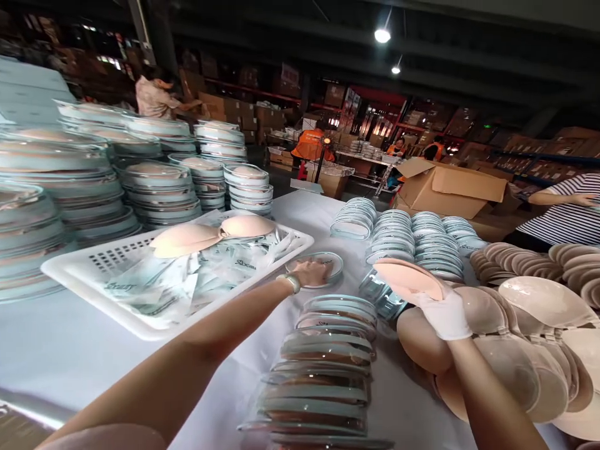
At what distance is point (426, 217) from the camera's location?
875 mm

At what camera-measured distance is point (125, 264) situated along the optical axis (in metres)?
0.557

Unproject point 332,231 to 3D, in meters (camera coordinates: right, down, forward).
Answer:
(0.138, 0.036, 0.823)

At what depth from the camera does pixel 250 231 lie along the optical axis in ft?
1.948

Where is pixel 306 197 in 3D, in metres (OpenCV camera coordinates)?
(0.044, -0.215, 1.210)

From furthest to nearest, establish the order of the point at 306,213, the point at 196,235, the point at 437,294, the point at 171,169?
1. the point at 306,213
2. the point at 171,169
3. the point at 196,235
4. the point at 437,294

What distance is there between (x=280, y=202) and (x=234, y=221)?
51.4 cm

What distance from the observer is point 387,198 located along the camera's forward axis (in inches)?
141.12

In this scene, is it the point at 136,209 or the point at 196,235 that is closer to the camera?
the point at 196,235

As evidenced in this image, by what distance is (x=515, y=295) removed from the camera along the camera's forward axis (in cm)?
32.9

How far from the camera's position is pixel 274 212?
967 mm

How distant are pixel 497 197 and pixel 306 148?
2.729 m

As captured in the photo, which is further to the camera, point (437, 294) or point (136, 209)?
point (136, 209)

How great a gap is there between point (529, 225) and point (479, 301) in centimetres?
119.6

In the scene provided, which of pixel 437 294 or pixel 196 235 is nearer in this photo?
pixel 437 294

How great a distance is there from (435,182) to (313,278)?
159.1 centimetres

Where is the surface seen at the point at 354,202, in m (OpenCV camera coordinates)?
(0.268, -0.148, 0.951)

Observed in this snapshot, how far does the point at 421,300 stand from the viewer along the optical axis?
0.950ft

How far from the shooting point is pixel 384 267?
1.070 feet

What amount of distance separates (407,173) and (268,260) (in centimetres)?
174.3

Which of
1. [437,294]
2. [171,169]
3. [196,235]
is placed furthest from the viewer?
[171,169]

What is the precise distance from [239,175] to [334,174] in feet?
6.646

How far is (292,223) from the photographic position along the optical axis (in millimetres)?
878
